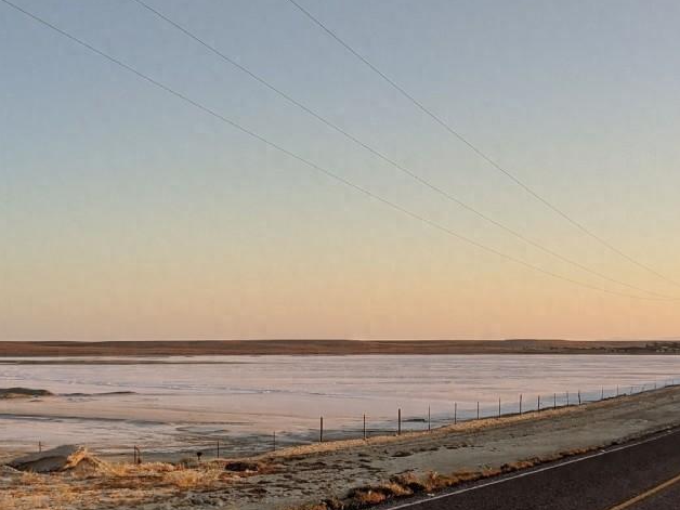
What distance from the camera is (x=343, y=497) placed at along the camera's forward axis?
16.8 m

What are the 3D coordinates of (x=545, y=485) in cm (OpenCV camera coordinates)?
(456, 514, 1744)

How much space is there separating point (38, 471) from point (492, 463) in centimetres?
1342

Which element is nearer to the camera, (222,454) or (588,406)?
(222,454)

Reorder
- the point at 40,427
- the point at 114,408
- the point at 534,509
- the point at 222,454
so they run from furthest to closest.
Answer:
the point at 114,408
the point at 40,427
the point at 222,454
the point at 534,509

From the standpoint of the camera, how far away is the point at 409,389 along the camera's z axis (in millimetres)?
74079

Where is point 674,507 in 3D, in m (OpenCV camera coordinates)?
(6.29, 4.77, 14.59)

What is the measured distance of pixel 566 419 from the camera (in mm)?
41211

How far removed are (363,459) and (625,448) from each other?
28.4 ft

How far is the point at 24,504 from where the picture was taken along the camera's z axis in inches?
662

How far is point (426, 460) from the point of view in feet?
82.9

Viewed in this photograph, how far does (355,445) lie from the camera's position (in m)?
30.3

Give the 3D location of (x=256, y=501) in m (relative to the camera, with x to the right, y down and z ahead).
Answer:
(-1.71, 5.12, 16.74)

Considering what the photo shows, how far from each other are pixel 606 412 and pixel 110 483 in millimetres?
33972

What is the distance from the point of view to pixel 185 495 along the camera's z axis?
17.7 meters

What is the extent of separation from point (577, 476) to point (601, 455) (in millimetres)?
5561

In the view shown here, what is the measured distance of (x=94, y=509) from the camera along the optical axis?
16063 mm

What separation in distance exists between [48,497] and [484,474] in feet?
33.0

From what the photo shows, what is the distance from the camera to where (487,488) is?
56.0 ft

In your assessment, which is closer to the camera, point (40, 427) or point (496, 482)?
point (496, 482)

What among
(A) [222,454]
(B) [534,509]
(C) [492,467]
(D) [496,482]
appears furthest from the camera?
(A) [222,454]

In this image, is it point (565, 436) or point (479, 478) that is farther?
point (565, 436)

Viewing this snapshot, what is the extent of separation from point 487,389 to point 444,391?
4.99m
